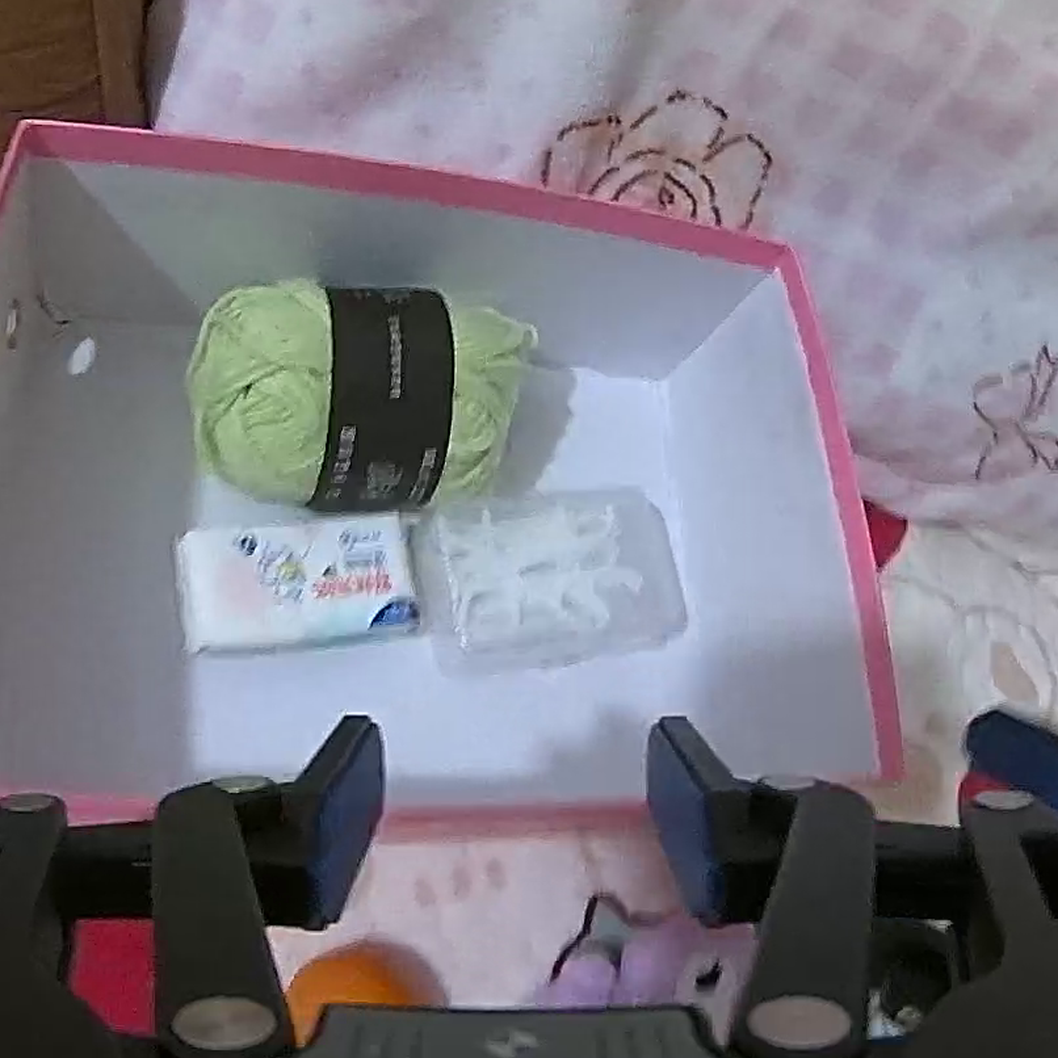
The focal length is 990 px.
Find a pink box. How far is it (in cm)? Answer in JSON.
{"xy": [836, 437], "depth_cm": 32.8}
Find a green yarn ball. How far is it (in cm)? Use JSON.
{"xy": [285, 391], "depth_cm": 30.8}
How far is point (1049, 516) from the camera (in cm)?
44.5
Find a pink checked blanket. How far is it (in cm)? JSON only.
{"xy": [889, 30], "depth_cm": 30.6}
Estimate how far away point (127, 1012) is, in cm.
27.1
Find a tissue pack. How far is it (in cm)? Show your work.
Pixel: (298, 595)
Edges: (179, 594), (411, 572)
Apparent size = √((411 − 179)² + (594 − 572)²) = 233 px
Actual size ≈ 8.1 cm
Depth = focal length × actual size ÷ apparent size = 990 × 8.1 ÷ 233 = 34.4 cm
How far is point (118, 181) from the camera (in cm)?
29.4
